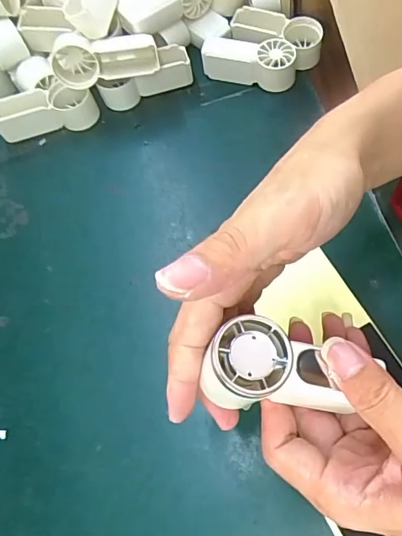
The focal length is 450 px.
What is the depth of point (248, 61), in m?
0.429
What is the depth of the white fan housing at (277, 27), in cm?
45.2
